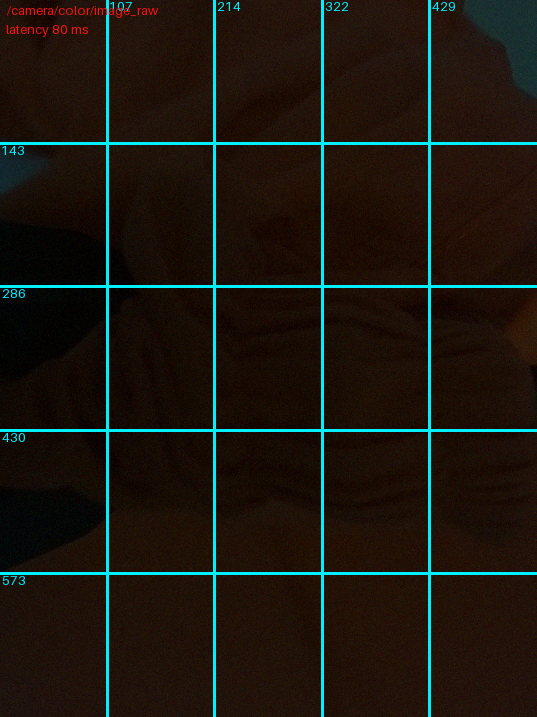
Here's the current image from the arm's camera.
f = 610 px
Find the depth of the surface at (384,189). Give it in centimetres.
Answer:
8.5
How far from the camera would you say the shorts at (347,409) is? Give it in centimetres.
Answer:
5.6
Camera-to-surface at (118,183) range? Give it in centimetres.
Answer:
8.0
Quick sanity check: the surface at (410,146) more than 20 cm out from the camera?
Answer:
Nope.
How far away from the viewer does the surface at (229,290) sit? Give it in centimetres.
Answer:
6.1
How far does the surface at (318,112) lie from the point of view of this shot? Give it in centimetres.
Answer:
8.7
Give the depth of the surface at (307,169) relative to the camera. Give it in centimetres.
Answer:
8.3
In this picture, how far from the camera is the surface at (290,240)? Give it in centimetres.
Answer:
8.0
